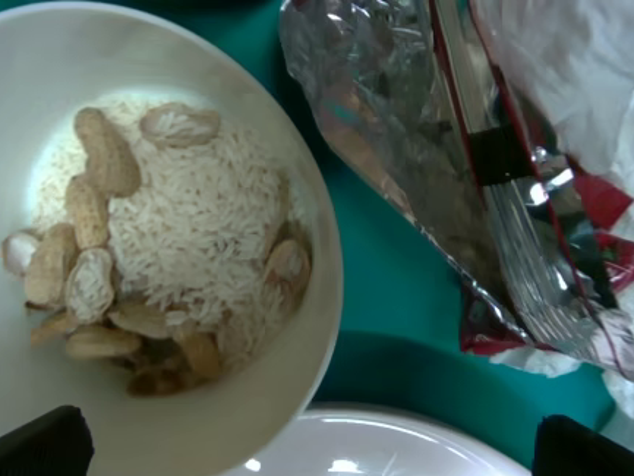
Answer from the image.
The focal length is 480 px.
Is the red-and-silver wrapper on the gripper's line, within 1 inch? No
